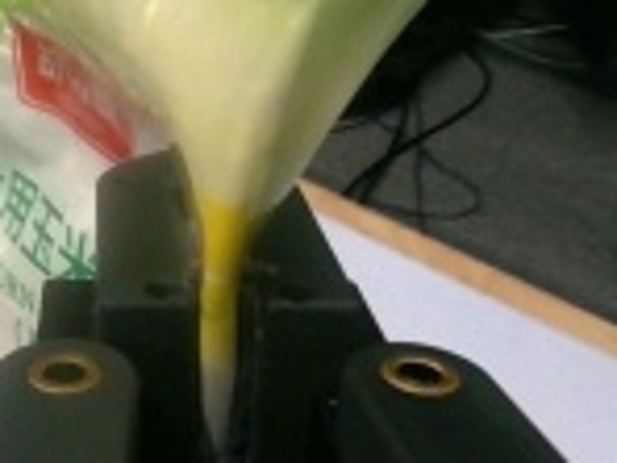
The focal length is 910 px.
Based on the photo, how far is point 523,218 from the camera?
1.68 m

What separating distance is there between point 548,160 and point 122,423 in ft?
5.95

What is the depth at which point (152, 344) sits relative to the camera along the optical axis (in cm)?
8.1

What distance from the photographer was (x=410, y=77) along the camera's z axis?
6.593 feet

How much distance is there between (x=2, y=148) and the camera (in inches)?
6.06

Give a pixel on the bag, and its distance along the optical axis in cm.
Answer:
[218, 6], 8.6 cm

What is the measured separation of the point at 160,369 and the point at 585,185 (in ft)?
5.75

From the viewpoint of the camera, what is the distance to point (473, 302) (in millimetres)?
536

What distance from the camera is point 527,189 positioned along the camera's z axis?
1.75 metres

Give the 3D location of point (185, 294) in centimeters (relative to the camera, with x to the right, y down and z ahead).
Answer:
(-1.1, 0.6, 8.3)

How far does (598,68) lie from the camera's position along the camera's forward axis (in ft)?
6.73

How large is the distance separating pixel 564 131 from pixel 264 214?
188.3 cm

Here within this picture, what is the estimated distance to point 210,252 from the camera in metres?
0.09

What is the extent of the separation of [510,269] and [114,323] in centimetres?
153.7

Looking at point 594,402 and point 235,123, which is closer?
point 235,123

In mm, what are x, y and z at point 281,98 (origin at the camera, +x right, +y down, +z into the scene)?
(-3, -12, 82)

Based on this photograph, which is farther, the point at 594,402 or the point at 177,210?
the point at 594,402
